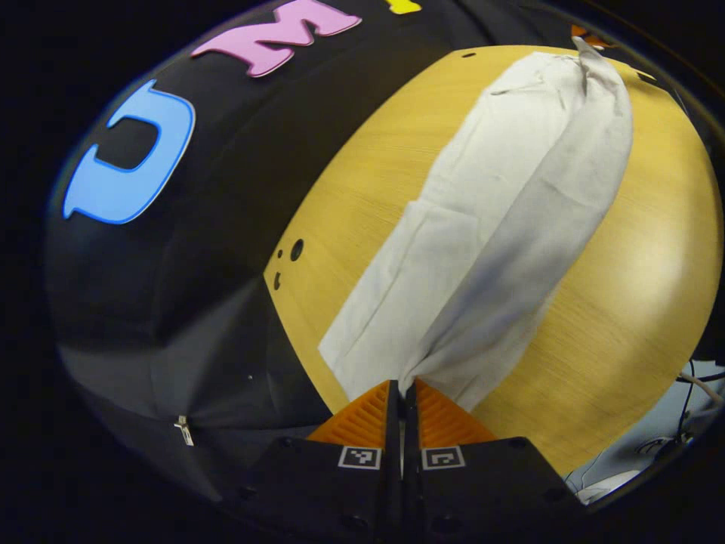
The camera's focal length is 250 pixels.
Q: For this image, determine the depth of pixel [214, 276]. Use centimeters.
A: Roughly 54.1cm from the viewpoint.
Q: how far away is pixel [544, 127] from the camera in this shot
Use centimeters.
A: The camera is 18.4cm from pixel [544, 127].
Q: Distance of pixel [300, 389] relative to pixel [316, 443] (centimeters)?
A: They're about 63.3cm apart.
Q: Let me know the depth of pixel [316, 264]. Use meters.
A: Approximately 0.444m.
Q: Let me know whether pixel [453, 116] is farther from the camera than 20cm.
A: yes
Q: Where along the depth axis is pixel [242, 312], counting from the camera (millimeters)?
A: Depth: 610mm.
